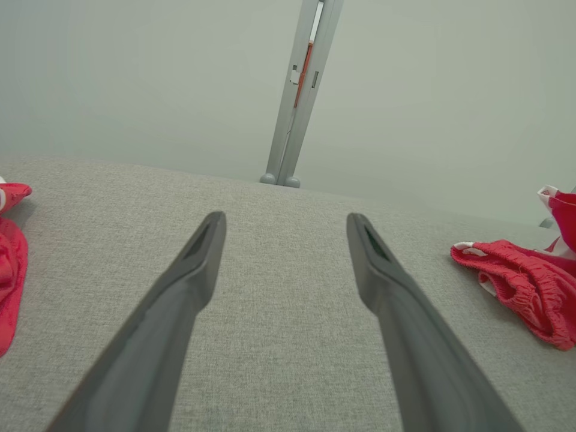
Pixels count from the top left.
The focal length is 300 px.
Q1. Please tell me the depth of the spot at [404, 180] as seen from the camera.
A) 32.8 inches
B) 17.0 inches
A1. A

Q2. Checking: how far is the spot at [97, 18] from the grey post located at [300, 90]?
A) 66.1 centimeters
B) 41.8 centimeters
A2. B

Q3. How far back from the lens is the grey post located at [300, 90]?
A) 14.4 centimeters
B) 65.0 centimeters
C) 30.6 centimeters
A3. B

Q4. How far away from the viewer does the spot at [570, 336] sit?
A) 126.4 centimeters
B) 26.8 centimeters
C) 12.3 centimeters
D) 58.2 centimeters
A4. B

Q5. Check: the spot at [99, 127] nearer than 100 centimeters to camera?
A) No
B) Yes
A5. B

